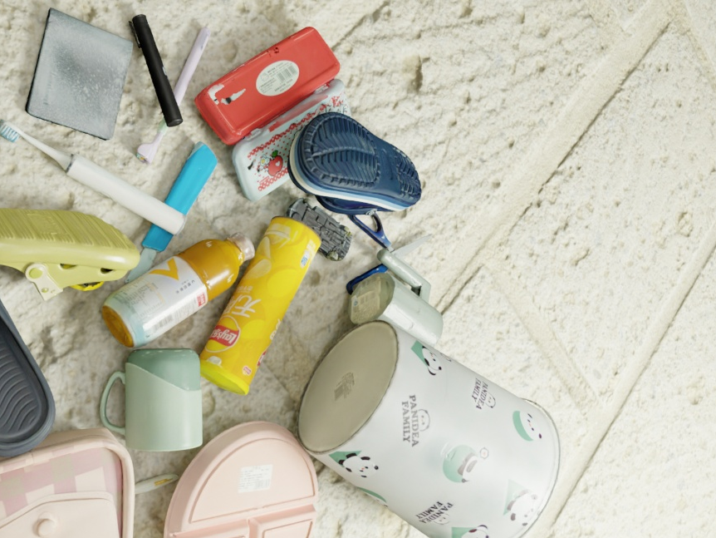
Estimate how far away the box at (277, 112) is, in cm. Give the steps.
Opposite edges: (219, 139), (339, 64)
True size parallel to the image plane ≈ 17.7 cm
Apparent size = √((339 - 219)² + (139 - 64)²) = 142 px
Focal length ≈ 760 px
Distance from the camera = focal length · true size / apparent size = 760 · 17.7 / 142 = 94.7 cm
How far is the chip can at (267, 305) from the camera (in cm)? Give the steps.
Opposite edges: (298, 221), (217, 386)
True size parallel to the image plane ≈ 22.0 cm
Apparent size = √((298 - 217)² + (386 - 221)²) = 184 px
Distance from the camera = focal length · true size / apparent size = 760 · 22.0 / 184 = 90.9 cm
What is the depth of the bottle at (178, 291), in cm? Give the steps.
Opposite edges: (110, 332), (250, 240)
True size parallel to the image plane ≈ 18.9 cm
Apparent size = √((250 - 110)² + (332 - 240)²) = 168 px
Distance from the camera = focal length · true size / apparent size = 760 · 18.9 / 168 = 85.5 cm
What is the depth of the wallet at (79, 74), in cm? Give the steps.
Opposite edges: (92, 25), (66, 127)
True size parallel to the image plane ≈ 11.5 cm
Apparent size = √((92 - 66)² + (127 - 25)²) = 105 px
Distance from the camera = focal length · true size / apparent size = 760 · 11.5 / 105 = 83.2 cm
